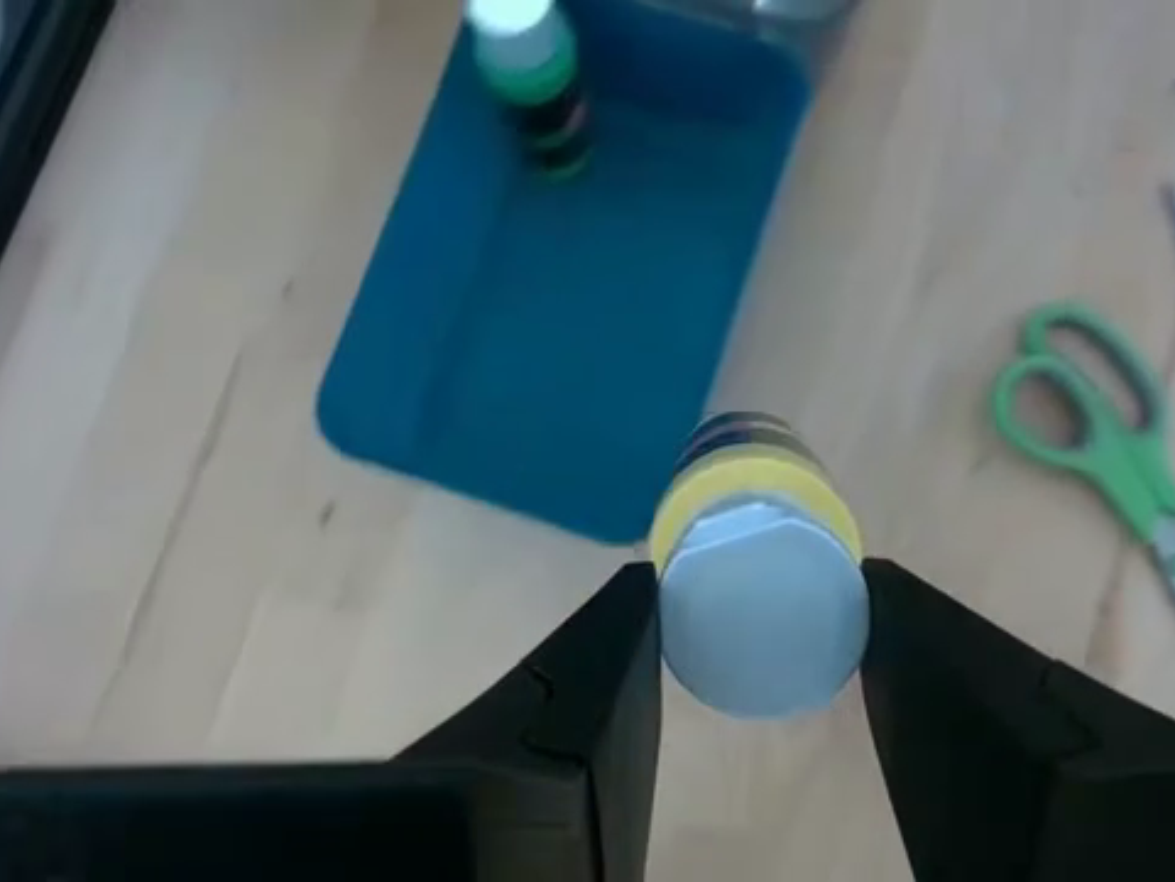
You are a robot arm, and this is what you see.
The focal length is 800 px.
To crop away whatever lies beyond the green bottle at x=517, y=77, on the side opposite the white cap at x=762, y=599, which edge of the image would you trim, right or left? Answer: left
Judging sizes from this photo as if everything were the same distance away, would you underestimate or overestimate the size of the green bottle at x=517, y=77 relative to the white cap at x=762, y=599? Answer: underestimate
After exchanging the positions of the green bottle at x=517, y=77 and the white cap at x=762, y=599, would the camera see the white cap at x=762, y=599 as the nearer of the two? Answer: no
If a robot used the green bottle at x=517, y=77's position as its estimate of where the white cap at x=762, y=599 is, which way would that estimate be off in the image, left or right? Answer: left
